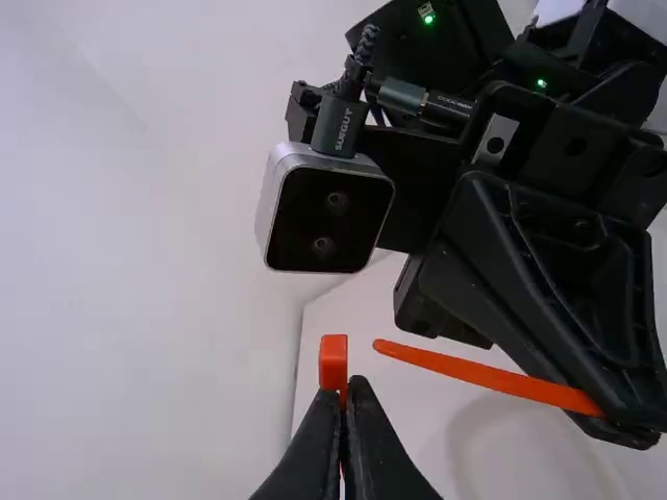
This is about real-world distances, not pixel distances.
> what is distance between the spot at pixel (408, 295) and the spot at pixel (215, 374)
The direct distance between the spot at pixel (408, 295) and the spot at pixel (215, 374) works out to 0.535 metres.
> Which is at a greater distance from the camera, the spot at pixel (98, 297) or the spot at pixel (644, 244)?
From the camera's viewpoint, the farther of the spot at pixel (98, 297) and the spot at pixel (644, 244) is the spot at pixel (98, 297).
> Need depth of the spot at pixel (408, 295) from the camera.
The depth at the spot at pixel (408, 295) is 0.161 metres.
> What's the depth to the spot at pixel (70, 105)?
Seen from the camera, the spot at pixel (70, 105) lies at a depth of 0.678 metres.
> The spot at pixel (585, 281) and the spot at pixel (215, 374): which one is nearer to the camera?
When the spot at pixel (585, 281) and the spot at pixel (215, 374) are compared by distance to the camera, the closer is the spot at pixel (585, 281).
